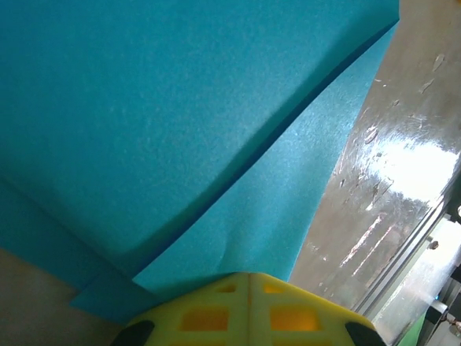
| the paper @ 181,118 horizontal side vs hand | left |
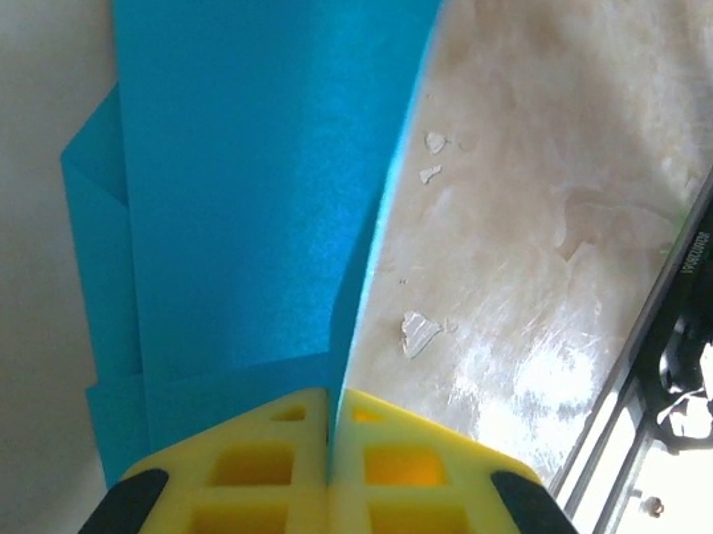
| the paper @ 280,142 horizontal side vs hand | left |
